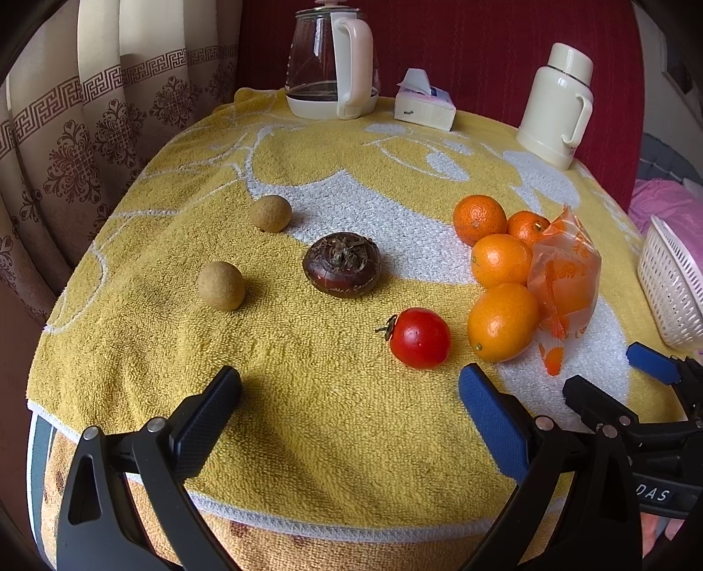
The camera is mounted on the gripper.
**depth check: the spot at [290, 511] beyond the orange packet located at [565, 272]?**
No.

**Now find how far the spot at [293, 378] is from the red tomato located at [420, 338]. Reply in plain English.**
roughly 59 millimetres

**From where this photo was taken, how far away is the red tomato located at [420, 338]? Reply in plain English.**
It's 110 millimetres away.

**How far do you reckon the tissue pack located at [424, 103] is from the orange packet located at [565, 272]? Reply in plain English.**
Straight line: 346 millimetres.

